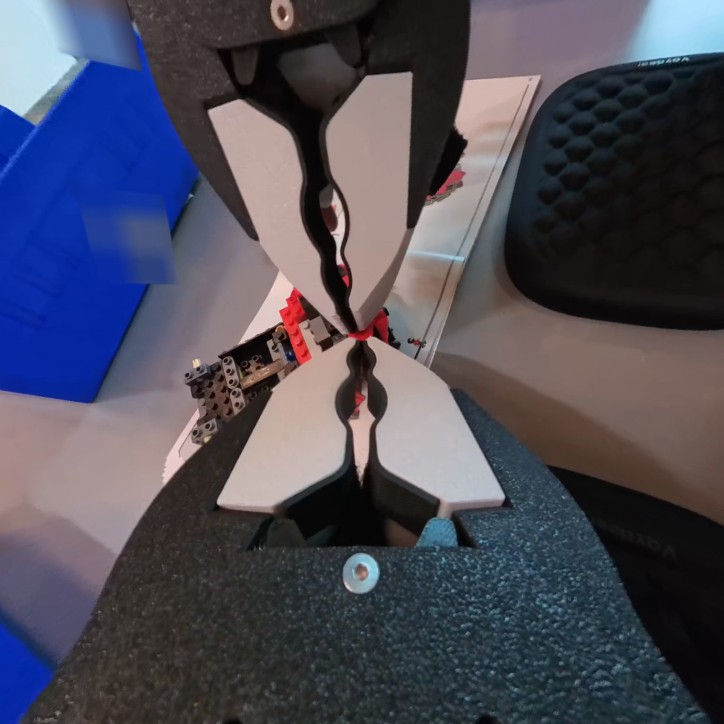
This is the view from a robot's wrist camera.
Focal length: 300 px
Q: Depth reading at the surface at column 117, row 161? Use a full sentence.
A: In camera coordinates, the surface at column 117, row 161 has a depth of 23.0 centimeters.
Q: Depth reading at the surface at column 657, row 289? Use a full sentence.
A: In camera coordinates, the surface at column 657, row 289 has a depth of 13.7 centimeters.
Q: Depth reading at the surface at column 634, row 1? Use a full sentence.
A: In camera coordinates, the surface at column 634, row 1 has a depth of 24.0 centimeters.
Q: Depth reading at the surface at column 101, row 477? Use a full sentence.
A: In camera coordinates, the surface at column 101, row 477 has a depth of 20.1 centimeters.
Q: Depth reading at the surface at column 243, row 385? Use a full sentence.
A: In camera coordinates, the surface at column 243, row 385 has a depth of 18.7 centimeters.
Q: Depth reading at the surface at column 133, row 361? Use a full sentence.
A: In camera coordinates, the surface at column 133, row 361 has a depth of 23.6 centimeters.
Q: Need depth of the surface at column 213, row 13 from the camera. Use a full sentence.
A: The distance between the camera and the surface at column 213, row 13 comes out to 7.8 centimeters.
